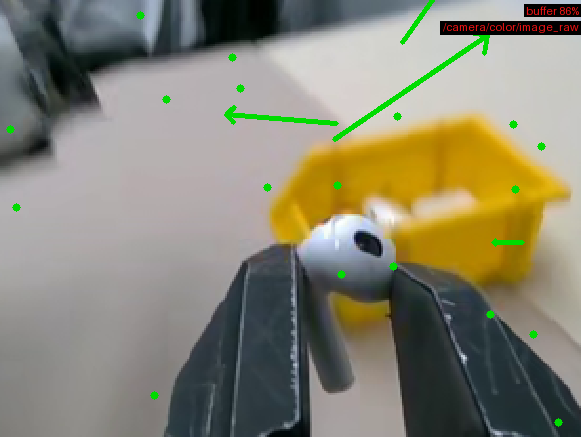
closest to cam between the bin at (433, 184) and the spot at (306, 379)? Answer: the spot at (306, 379)
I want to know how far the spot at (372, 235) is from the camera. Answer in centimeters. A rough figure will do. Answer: approx. 10 cm
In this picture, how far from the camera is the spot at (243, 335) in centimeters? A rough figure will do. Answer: approx. 7 cm
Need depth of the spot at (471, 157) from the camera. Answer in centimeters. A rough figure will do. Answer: approx. 43 cm
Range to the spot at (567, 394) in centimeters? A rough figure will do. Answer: approx. 6 cm
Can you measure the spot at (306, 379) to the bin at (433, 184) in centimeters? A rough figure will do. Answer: approx. 40 cm
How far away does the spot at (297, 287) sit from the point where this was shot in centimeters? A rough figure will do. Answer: approx. 8 cm
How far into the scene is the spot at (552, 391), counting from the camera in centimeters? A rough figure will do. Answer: approx. 6 cm
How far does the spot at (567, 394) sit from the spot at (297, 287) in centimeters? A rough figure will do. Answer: approx. 3 cm
